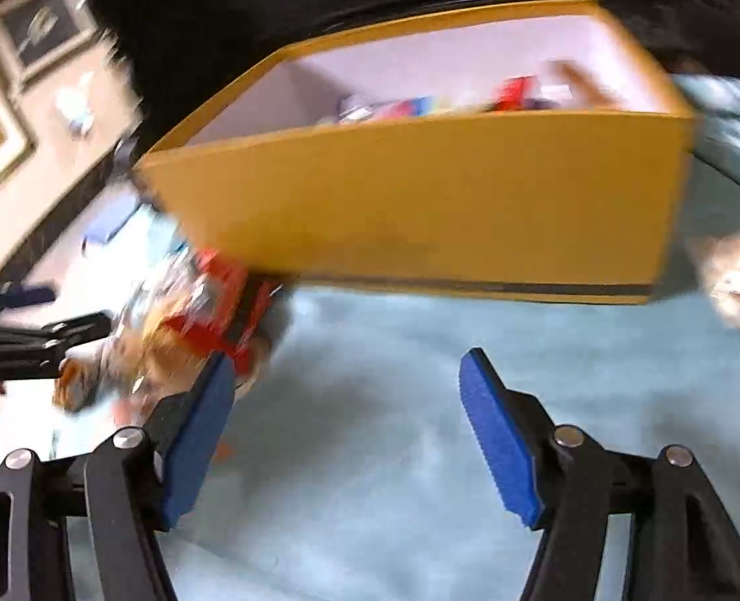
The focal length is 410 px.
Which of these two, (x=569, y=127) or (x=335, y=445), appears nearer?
(x=569, y=127)

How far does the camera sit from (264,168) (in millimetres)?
202

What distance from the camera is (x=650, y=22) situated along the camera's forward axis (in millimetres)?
274

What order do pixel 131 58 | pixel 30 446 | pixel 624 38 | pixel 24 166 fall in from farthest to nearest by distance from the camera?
pixel 24 166 > pixel 131 58 > pixel 30 446 > pixel 624 38

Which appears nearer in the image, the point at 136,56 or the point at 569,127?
the point at 569,127

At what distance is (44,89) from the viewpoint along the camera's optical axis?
2130 millimetres

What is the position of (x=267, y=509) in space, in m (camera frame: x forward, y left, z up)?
(0.188, 0.051, -0.110)

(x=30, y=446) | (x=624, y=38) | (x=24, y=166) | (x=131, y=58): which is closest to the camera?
(x=624, y=38)

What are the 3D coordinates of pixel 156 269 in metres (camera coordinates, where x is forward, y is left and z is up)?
(0.328, 0.189, 0.024)

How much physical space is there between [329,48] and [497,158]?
28.9 centimetres

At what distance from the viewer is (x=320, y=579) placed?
0.518 feet

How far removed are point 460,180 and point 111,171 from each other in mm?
3723

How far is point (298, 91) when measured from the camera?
0.404 m

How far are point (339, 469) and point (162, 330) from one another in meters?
0.134

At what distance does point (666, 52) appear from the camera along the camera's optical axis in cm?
27.8

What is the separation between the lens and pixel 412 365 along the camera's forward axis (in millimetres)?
224

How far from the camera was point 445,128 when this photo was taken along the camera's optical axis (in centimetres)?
15.2

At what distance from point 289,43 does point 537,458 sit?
20.57 inches

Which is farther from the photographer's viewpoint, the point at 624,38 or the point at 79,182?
the point at 79,182

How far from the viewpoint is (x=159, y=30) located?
381mm

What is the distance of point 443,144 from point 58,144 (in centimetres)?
353.6

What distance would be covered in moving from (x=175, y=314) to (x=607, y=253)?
24.6 cm

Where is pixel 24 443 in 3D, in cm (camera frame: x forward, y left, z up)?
(25.5, 30.7, -14.3)
